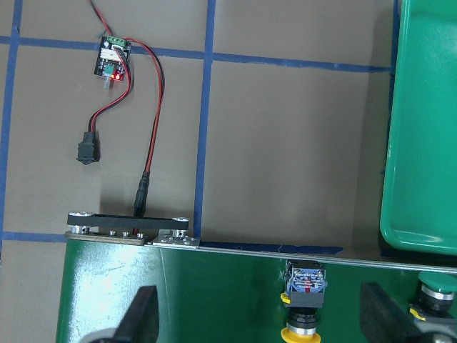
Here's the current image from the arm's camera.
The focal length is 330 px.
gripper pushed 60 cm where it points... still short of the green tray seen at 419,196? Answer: no
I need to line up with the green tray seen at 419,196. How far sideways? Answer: right by 23.0 cm
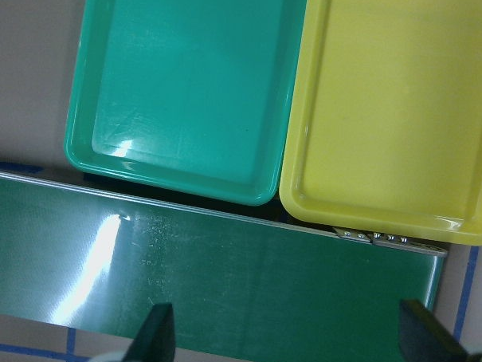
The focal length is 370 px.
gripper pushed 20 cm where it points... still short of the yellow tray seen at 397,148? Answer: yes
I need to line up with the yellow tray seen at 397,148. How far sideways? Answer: right by 15.3 cm
